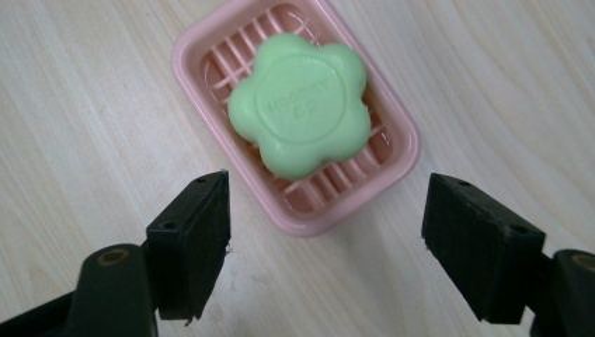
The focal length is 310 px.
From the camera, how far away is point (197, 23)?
0.495 feet

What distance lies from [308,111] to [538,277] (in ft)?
0.300

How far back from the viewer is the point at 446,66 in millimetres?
179

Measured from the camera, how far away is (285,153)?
0.423ft

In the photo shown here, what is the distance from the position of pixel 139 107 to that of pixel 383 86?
5.58 inches

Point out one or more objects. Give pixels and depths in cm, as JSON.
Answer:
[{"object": "green flower-shaped soap", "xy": [301, 107], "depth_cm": 12.8}, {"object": "pink slatted soap dish", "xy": [397, 141], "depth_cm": 15.3}]

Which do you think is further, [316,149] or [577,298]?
[316,149]

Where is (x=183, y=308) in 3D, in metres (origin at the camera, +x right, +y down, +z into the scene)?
(-0.026, 0.032, 0.070)

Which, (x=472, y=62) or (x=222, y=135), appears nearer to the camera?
(x=222, y=135)

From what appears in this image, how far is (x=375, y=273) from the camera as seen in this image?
6.95 inches

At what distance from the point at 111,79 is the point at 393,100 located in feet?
0.542

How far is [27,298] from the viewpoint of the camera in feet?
0.595

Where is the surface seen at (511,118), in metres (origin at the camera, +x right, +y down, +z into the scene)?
(0.125, -0.029, 0.176)

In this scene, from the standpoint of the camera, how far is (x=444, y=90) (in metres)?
0.178

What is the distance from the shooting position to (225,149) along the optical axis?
0.149 m

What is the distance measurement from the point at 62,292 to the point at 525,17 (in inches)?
12.55

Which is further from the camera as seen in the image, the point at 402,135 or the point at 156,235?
the point at 402,135

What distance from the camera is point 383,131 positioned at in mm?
159
